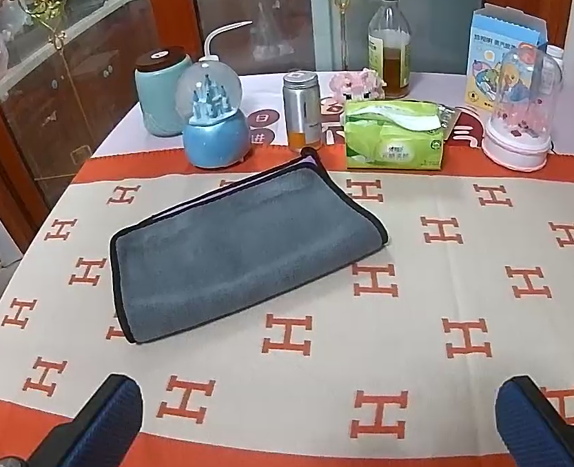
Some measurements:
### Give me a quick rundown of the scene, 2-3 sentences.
A grey cloth with black edging lies on a table covered by a cream and orange cloth with an H pattern. Behind it is a row of items including a blue snow globe, a metal can, a green tissue pack, a blue carton, a bottle and a pink-based dome ornament. Two dark gripper fingers show at the bottom corners.

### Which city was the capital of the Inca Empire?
The capital of the Inca Empire was Cusco, in present-day Peru.

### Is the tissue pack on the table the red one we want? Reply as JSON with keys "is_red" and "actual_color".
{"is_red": false, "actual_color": "green"}

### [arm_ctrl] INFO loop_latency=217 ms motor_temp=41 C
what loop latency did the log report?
217 ms

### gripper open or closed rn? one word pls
Open

### How far away from the viewer does the green tissue pack @ x=393, y=135 sit, in m?
about 0.535 meters

### Now determine: the metal can @ x=302, y=110 or the grey towel @ x=242, y=247, which is farther from the camera?
the metal can

